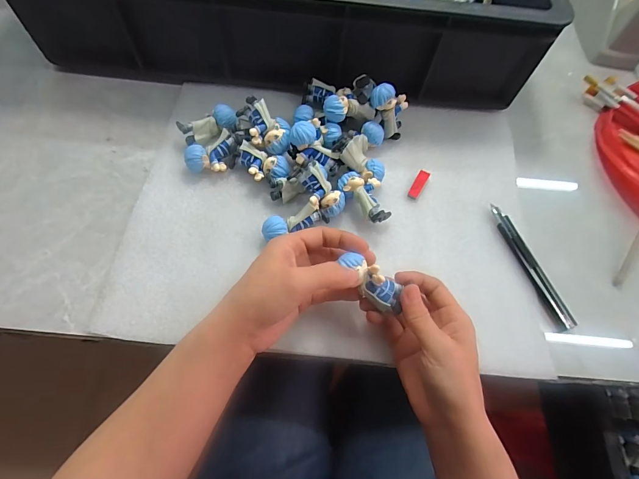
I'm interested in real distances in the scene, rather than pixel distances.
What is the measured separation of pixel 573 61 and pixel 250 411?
0.67 m

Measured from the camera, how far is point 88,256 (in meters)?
0.33

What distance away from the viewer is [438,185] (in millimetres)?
388

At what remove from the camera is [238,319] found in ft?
0.77

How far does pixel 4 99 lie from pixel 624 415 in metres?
0.95

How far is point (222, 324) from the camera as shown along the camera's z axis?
236 millimetres

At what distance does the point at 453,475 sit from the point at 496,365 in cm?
9.8

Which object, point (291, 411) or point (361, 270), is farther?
point (291, 411)

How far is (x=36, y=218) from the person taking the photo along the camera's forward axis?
34.7 cm

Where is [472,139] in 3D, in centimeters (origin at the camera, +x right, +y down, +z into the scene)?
(18.6, -12.1, 42.0)

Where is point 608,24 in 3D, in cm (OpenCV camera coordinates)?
(42.5, -31.6, 51.2)

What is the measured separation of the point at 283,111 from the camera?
0.46 m

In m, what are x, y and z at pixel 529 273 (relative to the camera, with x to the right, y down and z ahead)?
(0.210, 0.034, 0.347)

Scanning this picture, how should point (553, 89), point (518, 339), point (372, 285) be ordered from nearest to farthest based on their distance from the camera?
point (372, 285) → point (518, 339) → point (553, 89)

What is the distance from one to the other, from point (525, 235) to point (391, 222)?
0.15 m

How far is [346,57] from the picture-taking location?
408 mm

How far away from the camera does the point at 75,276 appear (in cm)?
32.1

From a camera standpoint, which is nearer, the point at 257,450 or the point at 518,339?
the point at 518,339

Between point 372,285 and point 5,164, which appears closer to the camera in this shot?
point 372,285

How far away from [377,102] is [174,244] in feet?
0.85

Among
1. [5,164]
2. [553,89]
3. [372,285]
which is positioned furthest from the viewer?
[553,89]

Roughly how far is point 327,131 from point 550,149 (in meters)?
0.28

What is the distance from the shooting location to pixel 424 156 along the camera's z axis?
1.337 ft
